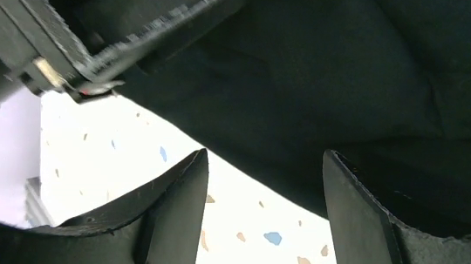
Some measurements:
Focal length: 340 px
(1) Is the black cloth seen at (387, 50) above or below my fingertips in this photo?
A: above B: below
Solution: A
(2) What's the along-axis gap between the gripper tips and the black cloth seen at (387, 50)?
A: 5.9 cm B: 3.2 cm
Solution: B
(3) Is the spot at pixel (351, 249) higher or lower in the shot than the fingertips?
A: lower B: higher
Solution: A
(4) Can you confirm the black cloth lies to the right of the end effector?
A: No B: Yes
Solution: B
